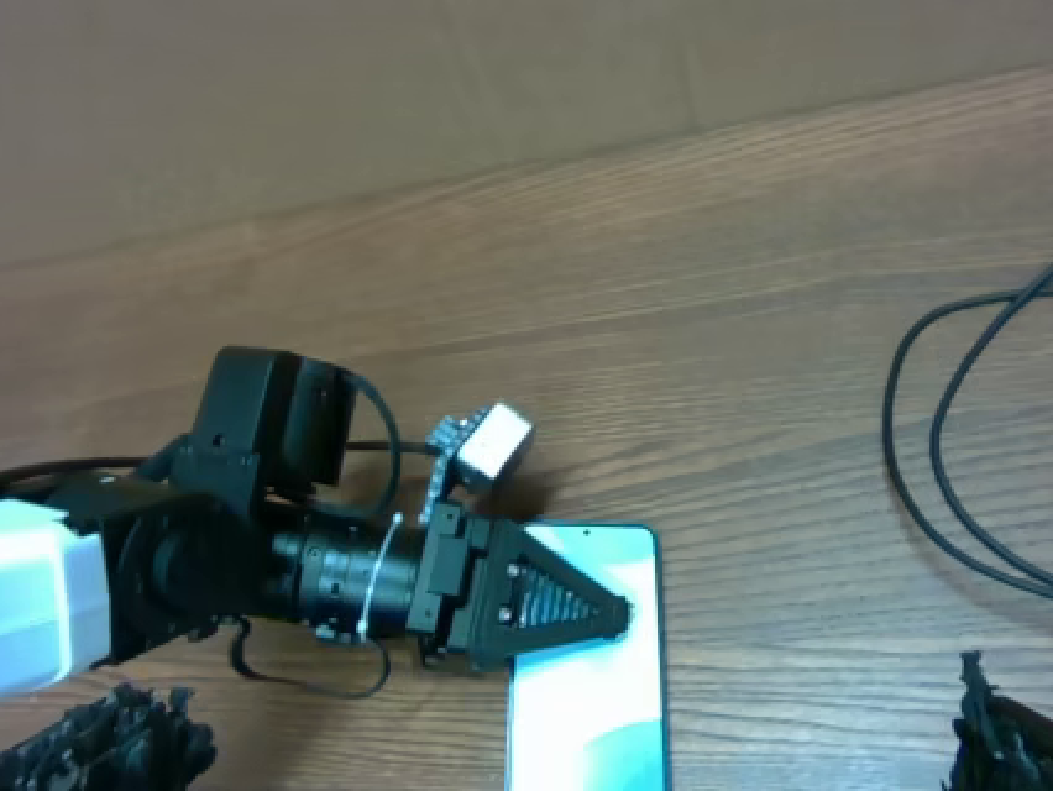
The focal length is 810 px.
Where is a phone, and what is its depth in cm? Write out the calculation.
Position in the image: (587, 705)
Opposite edges: (512, 687), (663, 687)
Apparent size = 663 - 512 = 151 px
Actual size ≈ 7.6 cm
Depth = focal length * actual size / apparent size = 810 * 7.6 / 151 = 40.8 cm
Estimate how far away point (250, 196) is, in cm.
66.9
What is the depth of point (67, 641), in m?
0.271
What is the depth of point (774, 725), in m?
0.379
